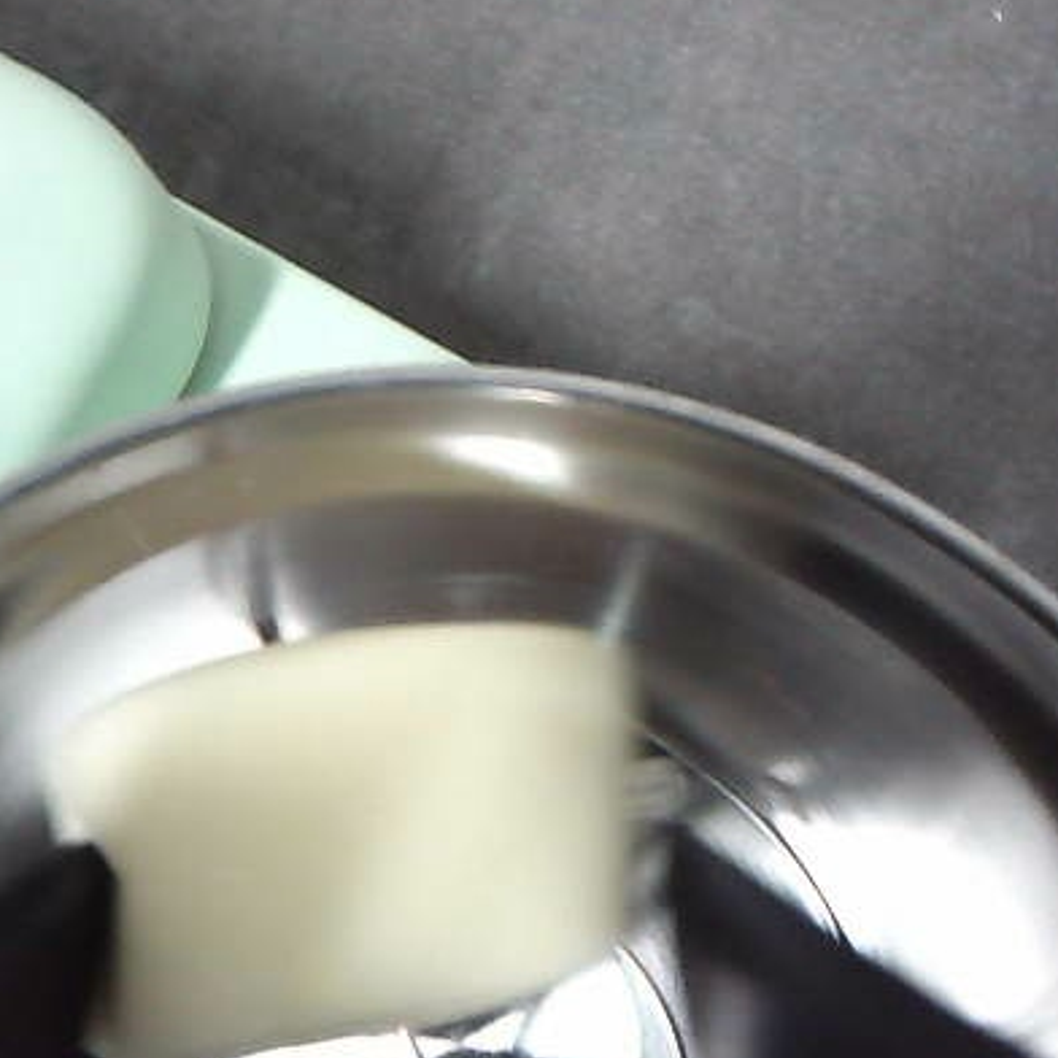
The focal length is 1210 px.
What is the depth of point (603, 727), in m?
0.130
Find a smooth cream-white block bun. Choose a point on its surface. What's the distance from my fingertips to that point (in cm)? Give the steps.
Where the fingertips would meet: pixel (395, 870), depth: about 12.3 cm
Smooth cream-white block bun: pixel (352, 829), depth: about 12.2 cm
Forward = object depth - fingertip depth = 12.2 - 12.3 = -0.1 cm
Right of the fingertips: about -0.4 cm
Down from the fingertips: about -0.4 cm
Total distance = sqrt(forward^2 + right^2 + down^2) = sqrt((-0.1)^2 + (-0.4)^2 + (-0.4)^2) = 0.6 cm
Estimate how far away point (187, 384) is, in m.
0.194
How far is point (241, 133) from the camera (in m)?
0.264
